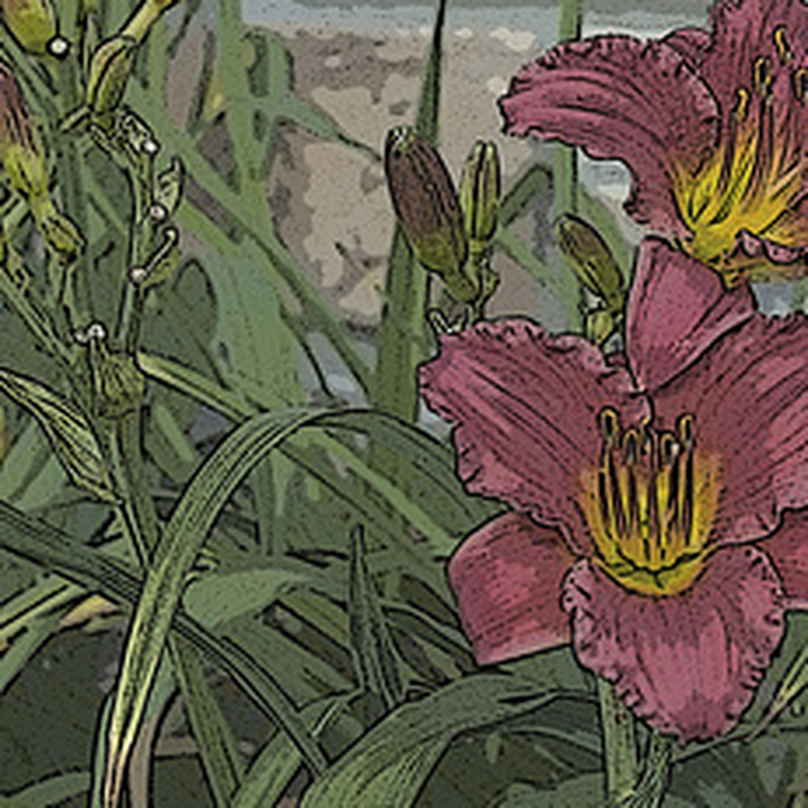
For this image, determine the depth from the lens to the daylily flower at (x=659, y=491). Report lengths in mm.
795 mm
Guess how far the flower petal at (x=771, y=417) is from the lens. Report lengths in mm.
798 mm
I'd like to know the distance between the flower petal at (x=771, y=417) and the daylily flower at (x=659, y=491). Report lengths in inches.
1.1 in
